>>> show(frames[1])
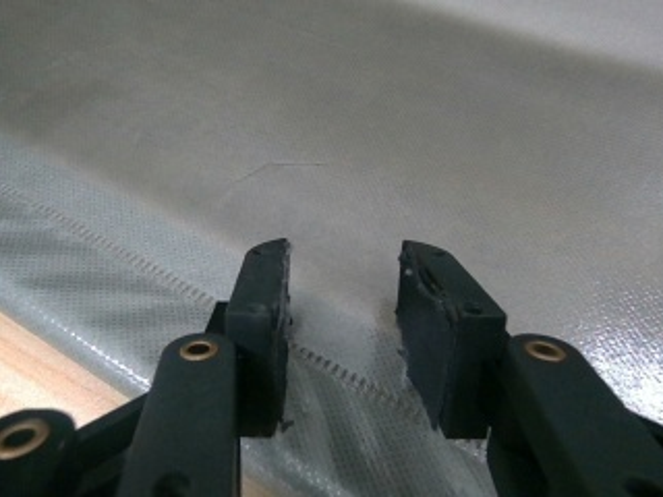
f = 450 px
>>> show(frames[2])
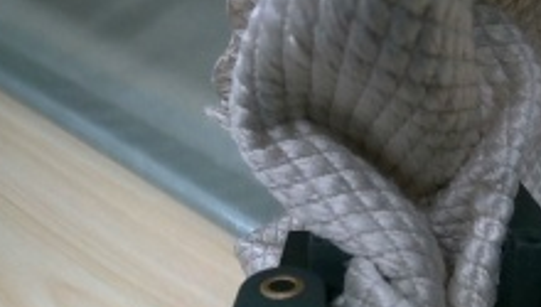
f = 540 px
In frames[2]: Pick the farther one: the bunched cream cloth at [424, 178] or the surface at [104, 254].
The surface at [104, 254] is more distant.
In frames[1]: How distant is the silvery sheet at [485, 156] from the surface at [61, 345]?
It's about 14.8 centimeters.
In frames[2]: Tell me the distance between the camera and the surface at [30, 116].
It's 26.2 centimeters away.
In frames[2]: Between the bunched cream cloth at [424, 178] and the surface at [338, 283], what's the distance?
The distance is about 2.1 centimeters.
